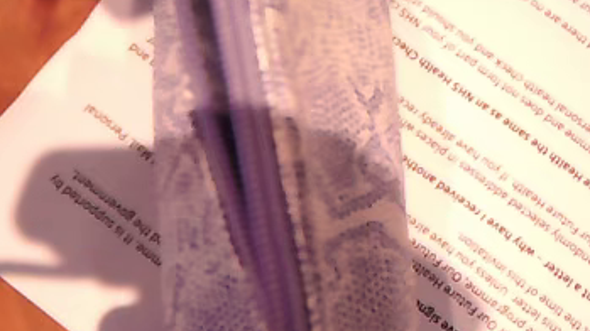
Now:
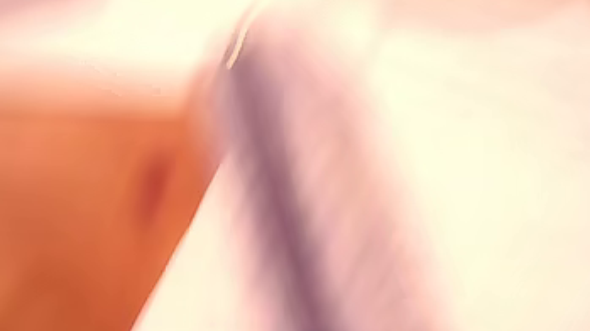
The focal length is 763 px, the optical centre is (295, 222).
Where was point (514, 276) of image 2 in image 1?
[577, 167]
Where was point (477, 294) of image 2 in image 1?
[515, 183]
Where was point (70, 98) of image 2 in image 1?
out of view
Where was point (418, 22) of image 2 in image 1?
out of view
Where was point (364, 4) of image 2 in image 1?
out of view
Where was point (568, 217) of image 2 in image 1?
out of view
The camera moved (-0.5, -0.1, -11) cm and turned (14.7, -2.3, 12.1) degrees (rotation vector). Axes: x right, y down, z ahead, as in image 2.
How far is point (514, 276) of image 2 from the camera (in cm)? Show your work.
Same point in image 1: (577, 167)
Lens distortion: small
Corrected for the turn = (577, 167) rotated by (-14.7, 2.3, -12.1) degrees = (616, 301)
Parallax in x = 616 − 514 = 102 px
Pixels from centre = 616 − 295 = 321 px
Depth = (focal length × move right − pixels from centre × move ahead) / parallax = (763 × (-0.5) − 321 × (-11)) / 102 = (-381.5 − (-3531)) / 102 = 3149.5 / 102 = 30.9 cm
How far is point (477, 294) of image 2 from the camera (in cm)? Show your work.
Same point in image 1: (515, 183)
Lens distortion: small
Corrected for the turn = (515, 183) rotated by (-14.7, 2.3, -12.1) degrees = (559, 330)
Parallax in x = 559 − 477 = 82 px
Pixels from centre = 559 − 295 = 264 px
Depth = (focal length × move right − pixels from centre × move ahead) / parallax = (763 × (-0.5) − 264 × (-11)) / 82 = (-381.5 − (-2904)) / 82 = 2522.5 / 82 = 30.8 cm
